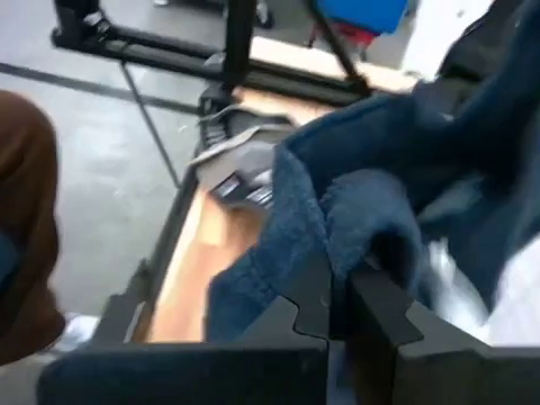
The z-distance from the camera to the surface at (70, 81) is 170.9 cm.
